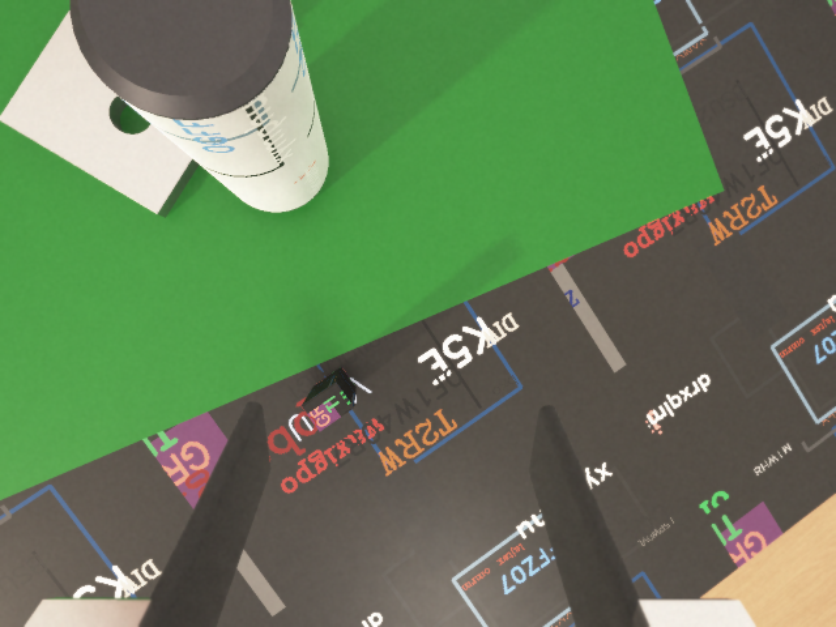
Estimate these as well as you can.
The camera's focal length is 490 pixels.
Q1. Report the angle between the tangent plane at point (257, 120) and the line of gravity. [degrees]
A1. 0°

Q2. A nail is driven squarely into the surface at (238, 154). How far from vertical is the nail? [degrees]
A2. 90°

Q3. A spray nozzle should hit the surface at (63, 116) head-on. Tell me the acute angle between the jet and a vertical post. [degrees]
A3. 0°

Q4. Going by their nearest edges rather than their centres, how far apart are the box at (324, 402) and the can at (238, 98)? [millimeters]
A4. 84 mm

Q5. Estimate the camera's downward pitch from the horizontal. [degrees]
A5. 84°

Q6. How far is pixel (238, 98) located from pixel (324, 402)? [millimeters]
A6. 123 mm

